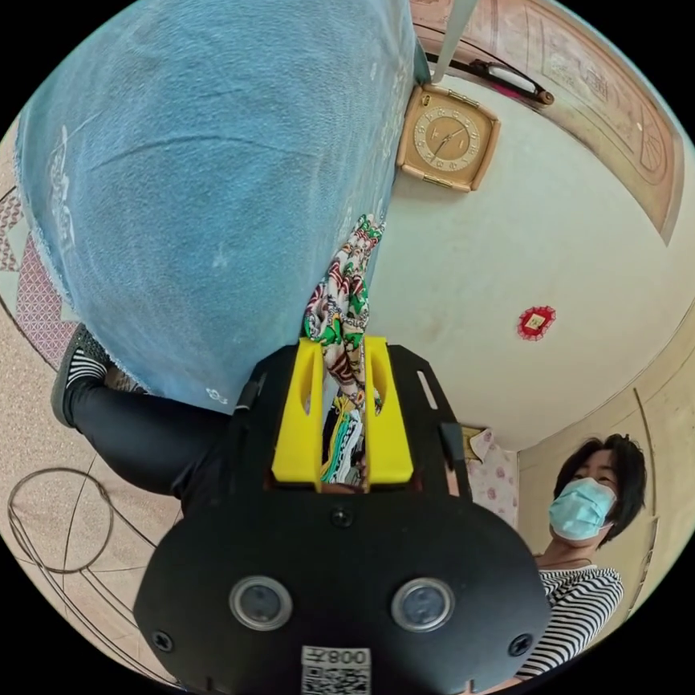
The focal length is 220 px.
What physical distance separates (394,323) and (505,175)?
1276 millimetres

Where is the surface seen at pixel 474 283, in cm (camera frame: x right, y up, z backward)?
(84.2, 42.0, -131.7)

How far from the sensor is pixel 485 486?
210.3 centimetres

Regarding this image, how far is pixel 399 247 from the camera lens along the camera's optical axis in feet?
4.193

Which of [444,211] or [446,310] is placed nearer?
[444,211]

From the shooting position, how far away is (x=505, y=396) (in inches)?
81.69

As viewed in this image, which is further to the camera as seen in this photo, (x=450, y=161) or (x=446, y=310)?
(x=446, y=310)

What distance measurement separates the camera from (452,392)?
7.364 ft

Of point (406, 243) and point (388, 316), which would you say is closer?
point (406, 243)

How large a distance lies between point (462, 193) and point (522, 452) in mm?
4108

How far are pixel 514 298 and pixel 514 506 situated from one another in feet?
8.623

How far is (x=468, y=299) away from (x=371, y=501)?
1.646m

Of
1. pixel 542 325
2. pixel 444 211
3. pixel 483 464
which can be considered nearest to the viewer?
pixel 444 211

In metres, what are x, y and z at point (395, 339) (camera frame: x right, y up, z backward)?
(0.405, 0.072, -1.878)

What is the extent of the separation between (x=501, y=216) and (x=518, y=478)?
3929 mm

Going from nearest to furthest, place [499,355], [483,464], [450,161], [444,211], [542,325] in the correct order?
[450,161], [444,211], [542,325], [499,355], [483,464]

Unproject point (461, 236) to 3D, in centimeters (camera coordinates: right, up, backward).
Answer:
(66.6, 64.2, -111.7)

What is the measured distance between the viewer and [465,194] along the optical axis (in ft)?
3.062

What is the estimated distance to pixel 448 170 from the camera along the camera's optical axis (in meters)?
0.804

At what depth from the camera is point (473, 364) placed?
6.138ft

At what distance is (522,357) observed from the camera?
64.33 inches

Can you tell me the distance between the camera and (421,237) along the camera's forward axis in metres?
1.191

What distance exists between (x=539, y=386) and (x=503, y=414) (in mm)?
663
